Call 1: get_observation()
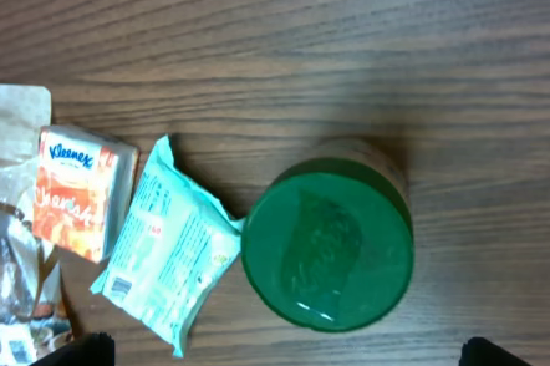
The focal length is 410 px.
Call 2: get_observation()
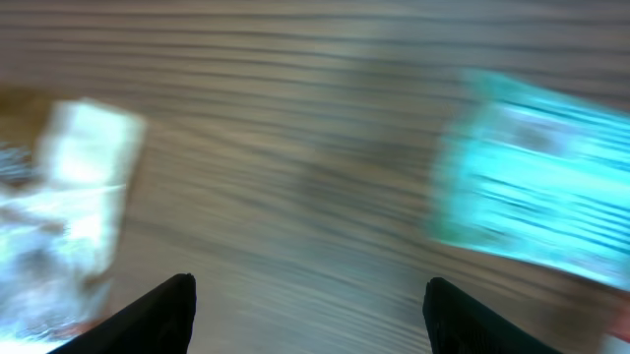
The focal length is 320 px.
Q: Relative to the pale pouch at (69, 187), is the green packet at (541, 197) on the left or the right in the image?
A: right
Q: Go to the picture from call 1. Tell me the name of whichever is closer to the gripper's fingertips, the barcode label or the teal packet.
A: the teal packet
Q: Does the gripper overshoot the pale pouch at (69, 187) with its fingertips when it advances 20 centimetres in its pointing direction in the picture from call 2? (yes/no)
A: yes
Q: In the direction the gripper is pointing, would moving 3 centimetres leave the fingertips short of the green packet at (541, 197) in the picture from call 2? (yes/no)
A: yes
